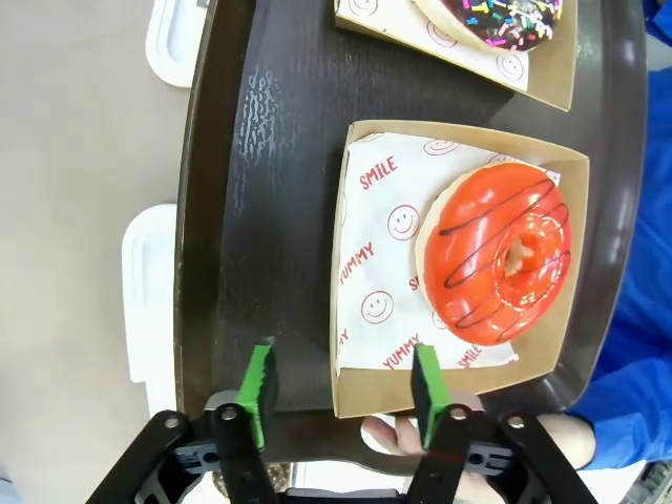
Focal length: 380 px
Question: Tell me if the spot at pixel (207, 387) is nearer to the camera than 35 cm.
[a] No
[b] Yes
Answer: [b] Yes

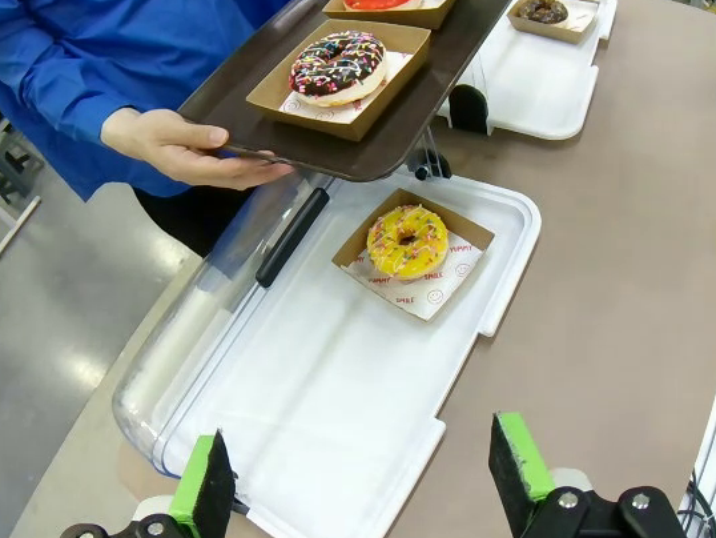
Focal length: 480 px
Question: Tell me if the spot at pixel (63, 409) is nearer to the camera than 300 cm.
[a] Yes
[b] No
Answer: [a] Yes

